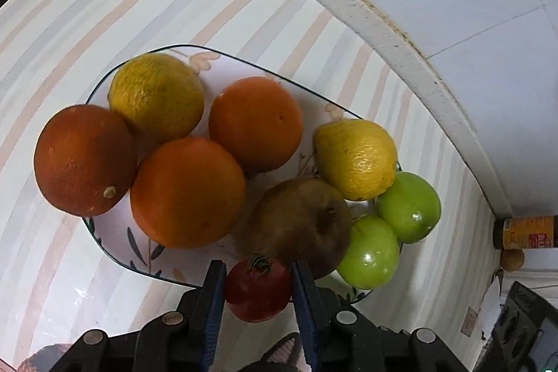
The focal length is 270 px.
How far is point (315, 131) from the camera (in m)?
0.21
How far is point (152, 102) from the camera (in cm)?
11.9
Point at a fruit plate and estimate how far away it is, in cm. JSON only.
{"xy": [115, 250], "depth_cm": 13.9}
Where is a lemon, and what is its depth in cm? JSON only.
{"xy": [357, 157], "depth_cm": 16.9}
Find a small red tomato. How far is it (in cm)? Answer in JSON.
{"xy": [258, 291], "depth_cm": 10.5}
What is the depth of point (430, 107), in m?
0.30
